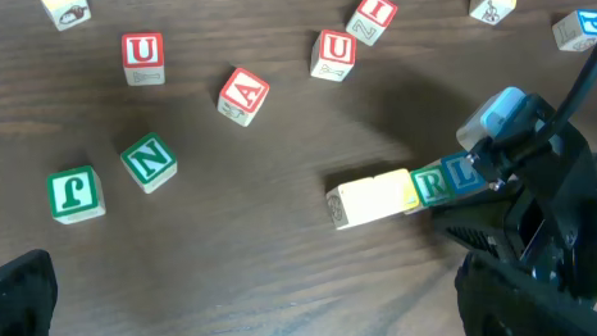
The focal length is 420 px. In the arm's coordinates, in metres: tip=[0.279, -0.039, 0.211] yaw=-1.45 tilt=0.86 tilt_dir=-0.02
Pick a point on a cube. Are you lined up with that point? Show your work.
Cube: at (242, 96)
Spot straight below the gripper: (200, 292)
Error right in the image ≈ 0.023 m
Error up in the image ≈ 0.137 m
Image right, in the arm's axes = (cos(yaw), sin(yaw)) = (cos(-1.45), sin(-1.45)) = (0.121, -0.993)
Image up, in the arm's axes = (-sin(yaw), cos(yaw)) = (0.993, 0.121)
Move = error right · image right + error up · image up = 0.023 · (0.121, -0.993) + 0.137 · (0.993, 0.121) = (0.139, -0.006) m
Target = tip + move = (0.279, -0.039) + (0.139, -0.006) = (0.418, -0.045) m
Distance to move = √(0.139² + (-0.006)²) = 0.139 m
Lined up (within 0.02 m)? 0.139 ≥ 0.02, so no
